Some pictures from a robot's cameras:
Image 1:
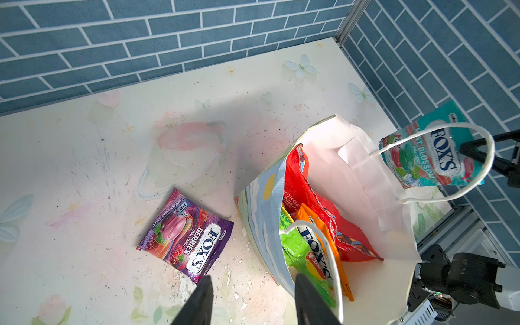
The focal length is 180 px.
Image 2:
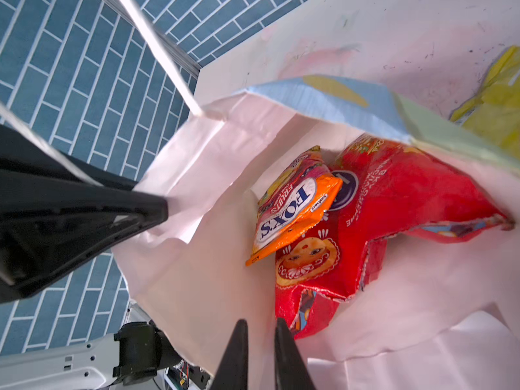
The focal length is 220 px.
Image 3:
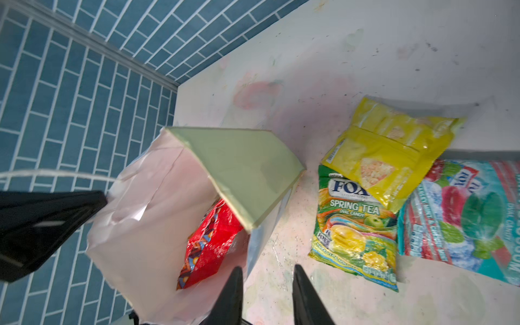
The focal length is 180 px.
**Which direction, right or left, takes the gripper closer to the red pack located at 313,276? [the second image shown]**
right

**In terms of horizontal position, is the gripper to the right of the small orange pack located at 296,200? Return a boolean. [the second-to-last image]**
false

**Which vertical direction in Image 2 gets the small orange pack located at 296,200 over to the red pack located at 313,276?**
down

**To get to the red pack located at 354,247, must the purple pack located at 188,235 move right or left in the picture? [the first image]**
right

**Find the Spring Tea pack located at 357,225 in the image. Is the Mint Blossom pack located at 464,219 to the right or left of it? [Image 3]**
right

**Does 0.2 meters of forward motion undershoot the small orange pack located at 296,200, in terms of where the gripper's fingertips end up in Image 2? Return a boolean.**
false

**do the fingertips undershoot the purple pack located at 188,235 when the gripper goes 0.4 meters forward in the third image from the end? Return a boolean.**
false

